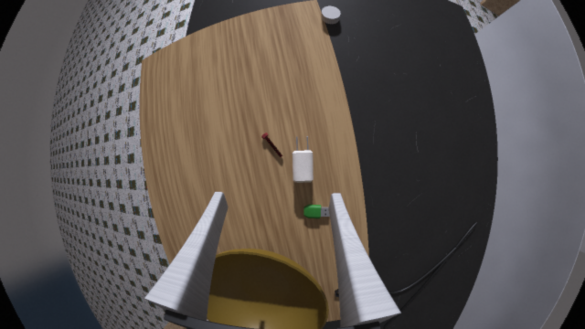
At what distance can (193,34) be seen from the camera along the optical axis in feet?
0.835

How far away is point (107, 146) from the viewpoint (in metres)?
1.274

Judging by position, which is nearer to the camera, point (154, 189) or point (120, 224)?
point (154, 189)

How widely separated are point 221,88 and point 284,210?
0.195 meters

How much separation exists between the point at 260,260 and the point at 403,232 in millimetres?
212

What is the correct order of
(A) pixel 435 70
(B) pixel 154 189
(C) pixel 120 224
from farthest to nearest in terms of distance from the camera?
(C) pixel 120 224 > (B) pixel 154 189 > (A) pixel 435 70

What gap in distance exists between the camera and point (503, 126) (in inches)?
10.76

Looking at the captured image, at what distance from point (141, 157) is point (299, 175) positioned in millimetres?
1581

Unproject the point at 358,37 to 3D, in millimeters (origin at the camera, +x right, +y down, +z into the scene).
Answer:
(98, -187, 235)

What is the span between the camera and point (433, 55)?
0.224 m

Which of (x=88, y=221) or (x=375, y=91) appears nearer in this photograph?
(x=375, y=91)

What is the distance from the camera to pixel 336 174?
0.247m

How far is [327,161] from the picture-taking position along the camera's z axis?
24.7 cm

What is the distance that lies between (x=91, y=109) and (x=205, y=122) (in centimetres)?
243.6

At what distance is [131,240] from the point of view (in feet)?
4.244

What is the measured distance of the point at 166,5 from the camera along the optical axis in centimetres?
116.5

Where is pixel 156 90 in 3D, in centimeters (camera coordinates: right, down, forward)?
(-23.5, -12.8, 26.4)
